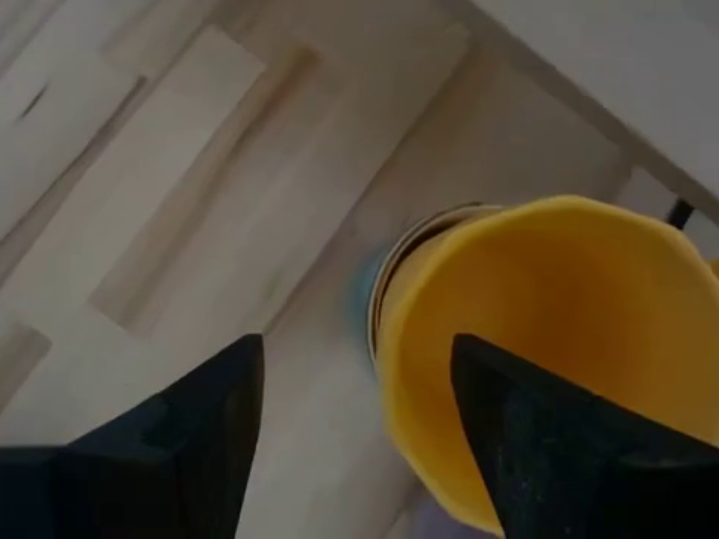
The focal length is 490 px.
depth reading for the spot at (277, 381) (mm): 288
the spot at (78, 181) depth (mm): 265
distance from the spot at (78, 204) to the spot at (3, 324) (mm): 79
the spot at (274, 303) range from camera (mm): 289
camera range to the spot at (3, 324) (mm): 255
